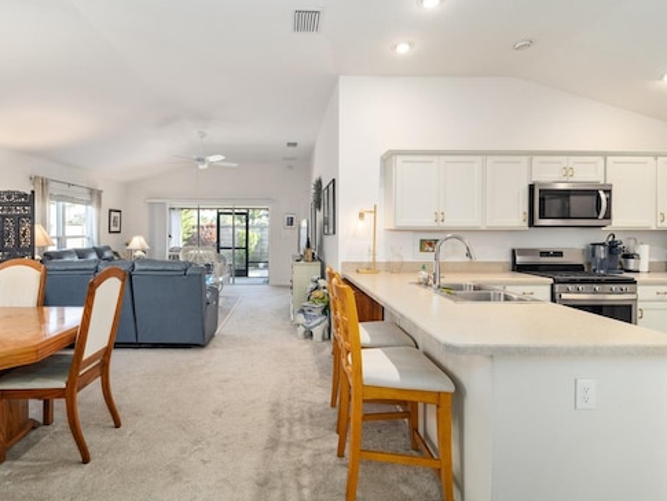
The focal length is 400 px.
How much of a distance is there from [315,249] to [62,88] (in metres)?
4.23

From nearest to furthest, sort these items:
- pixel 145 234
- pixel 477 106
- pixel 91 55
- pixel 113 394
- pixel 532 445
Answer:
pixel 532 445, pixel 113 394, pixel 91 55, pixel 477 106, pixel 145 234

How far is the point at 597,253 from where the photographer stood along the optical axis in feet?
13.5

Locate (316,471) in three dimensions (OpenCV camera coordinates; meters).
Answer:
(-0.10, 1.13, 2.11)

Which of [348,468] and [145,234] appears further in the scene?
[145,234]

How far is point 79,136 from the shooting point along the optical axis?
566cm

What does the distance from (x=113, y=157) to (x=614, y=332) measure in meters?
7.77

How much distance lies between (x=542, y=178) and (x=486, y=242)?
768 mm

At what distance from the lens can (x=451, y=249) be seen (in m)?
4.18

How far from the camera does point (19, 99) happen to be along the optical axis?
164 inches

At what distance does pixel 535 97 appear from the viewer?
14.0 ft

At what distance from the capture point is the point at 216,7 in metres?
2.83

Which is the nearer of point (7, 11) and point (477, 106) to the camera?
point (7, 11)

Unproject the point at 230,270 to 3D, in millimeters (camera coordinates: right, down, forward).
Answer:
(-2576, 485, 9779)

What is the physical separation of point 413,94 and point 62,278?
409 cm

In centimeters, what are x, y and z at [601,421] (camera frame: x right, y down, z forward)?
(96, 62, 160)

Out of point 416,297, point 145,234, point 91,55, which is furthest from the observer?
point 145,234

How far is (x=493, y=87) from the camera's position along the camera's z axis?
13.9 feet

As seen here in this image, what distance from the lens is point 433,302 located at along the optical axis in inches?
90.5

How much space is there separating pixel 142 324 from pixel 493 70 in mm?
4316

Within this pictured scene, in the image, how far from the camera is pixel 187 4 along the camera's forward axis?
2782 mm

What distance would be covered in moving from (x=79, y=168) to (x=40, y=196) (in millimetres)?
1388

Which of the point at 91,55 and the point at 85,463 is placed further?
the point at 91,55
